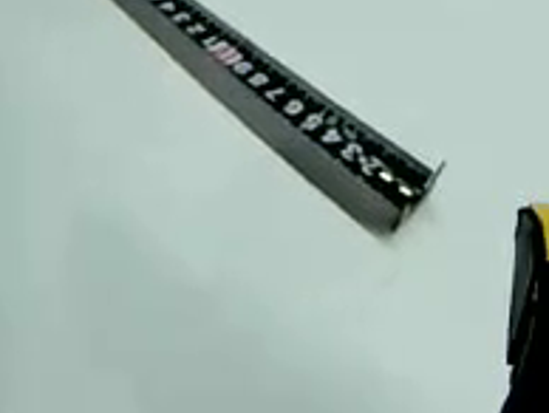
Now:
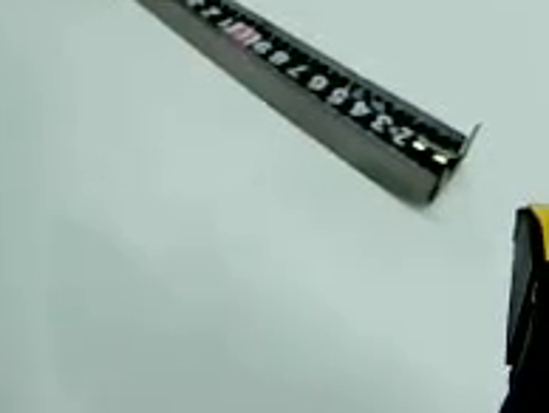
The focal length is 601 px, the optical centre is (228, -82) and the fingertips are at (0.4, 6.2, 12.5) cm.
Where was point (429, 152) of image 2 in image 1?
[395, 184]
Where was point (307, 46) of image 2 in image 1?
[286, 69]
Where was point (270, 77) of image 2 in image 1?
[248, 99]
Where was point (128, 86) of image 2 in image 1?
[112, 98]
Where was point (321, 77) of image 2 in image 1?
[297, 102]
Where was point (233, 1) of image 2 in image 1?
[218, 19]
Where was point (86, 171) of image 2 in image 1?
[69, 179]
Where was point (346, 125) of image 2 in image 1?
[317, 153]
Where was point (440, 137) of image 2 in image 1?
[406, 169]
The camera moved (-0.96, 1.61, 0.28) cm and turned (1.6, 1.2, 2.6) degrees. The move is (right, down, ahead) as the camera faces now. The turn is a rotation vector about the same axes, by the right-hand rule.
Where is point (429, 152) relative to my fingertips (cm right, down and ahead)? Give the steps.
In image 1: (395, 184)
Lens distortion: too large to triangulate
Estimated depth ≈ 18.8 cm
Right of the camera ≈ 6.9 cm
Down from the camera ≈ 8.1 cm
Offset = (right, down, depth) - fingertips = (6.9, 8.1, 18.8) - (0.4, 6.2, 12.5) = (6.5, 1.9, 6.3) cm
Between the fingers? no
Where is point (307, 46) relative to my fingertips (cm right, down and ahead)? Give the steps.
In image 1: (286, 69)
Lens distortion: small
With the camera's turn undone = (286, 69) rotated by (-1.6, -1.2, -2.6) degrees = (281, 84)
Shift in y = 84 - 46 = 38 px
Pixels from centre = 84 - (-82) = 166 px
Depth = (focal length * move down - pixels from centre * move ahead) / shift = (601 * 1.61 - 166 * 0.28) / 38 = (967.61 - 46.48) / 38 = 921.13 / 38 = 24.2 cm
Right of the camera ≈ 3.3 cm
Down from the camera ≈ 5.3 cm
Offset = (right, down, depth) - fingertips = (3.3, 5.3, 24.2) - (0.4, 6.2, 12.5) = (2.9, -0.9, 11.7) cm
Between the fingers? no
